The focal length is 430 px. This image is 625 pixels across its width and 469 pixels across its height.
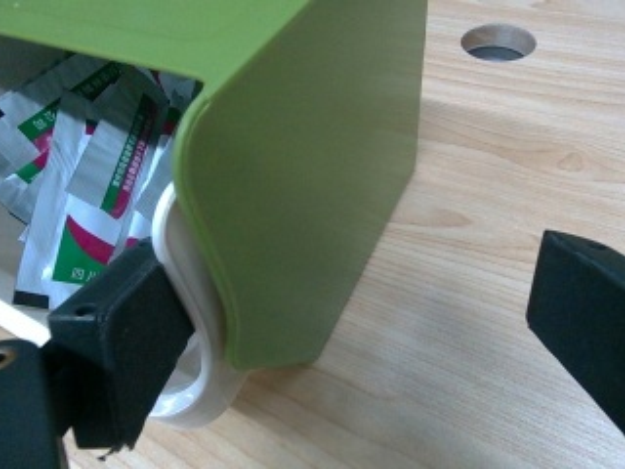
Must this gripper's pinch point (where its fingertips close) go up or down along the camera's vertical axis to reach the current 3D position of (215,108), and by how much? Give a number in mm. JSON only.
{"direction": "up", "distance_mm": 28}

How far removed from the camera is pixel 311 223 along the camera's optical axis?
0.410 feet

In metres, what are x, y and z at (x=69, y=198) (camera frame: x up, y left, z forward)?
(0.014, 0.094, 0.165)

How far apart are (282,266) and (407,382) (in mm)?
82

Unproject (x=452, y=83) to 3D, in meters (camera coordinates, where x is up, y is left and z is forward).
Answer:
(0.098, -0.091, 0.273)

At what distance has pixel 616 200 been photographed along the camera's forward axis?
20.1 cm

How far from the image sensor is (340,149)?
12.8cm

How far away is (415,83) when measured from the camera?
180 millimetres

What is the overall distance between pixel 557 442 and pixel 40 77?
0.763 feet

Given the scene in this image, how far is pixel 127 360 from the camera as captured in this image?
0.067 meters

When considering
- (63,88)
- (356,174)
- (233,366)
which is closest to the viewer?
(233,366)

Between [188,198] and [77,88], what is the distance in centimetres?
13.1

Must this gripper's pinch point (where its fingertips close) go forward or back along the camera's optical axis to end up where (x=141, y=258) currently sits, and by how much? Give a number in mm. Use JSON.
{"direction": "back", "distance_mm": 34}

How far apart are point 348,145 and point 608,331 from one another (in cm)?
8.5

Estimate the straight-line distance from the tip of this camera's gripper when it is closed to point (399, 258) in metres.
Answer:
0.091

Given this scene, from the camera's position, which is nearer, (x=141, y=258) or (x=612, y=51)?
(x=141, y=258)

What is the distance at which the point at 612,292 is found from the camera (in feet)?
0.235

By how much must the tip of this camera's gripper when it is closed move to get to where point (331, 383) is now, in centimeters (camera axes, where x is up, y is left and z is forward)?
(-5.2, 0.3, 5.5)

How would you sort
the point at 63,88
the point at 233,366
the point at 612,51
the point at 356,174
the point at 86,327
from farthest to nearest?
the point at 612,51 → the point at 63,88 → the point at 356,174 → the point at 233,366 → the point at 86,327

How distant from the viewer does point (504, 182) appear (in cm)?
21.7

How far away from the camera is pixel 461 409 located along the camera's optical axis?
0.155m

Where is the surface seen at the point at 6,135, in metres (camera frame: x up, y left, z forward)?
(0.037, 0.116, 0.162)

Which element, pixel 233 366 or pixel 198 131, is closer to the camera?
pixel 198 131

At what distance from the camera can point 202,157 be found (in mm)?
73

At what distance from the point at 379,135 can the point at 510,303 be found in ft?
0.295

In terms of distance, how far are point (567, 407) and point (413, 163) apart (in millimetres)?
127

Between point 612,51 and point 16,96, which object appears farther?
point 612,51
